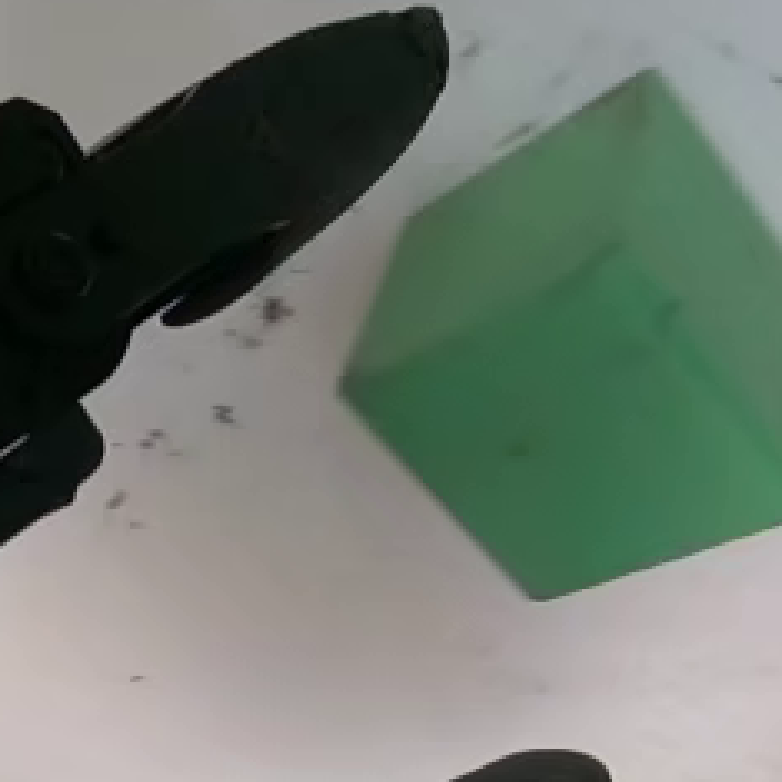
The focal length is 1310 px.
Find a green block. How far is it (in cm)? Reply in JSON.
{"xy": [590, 347], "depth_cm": 16.3}
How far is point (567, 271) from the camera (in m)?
0.160
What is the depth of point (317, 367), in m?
0.245
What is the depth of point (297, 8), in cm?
19.4
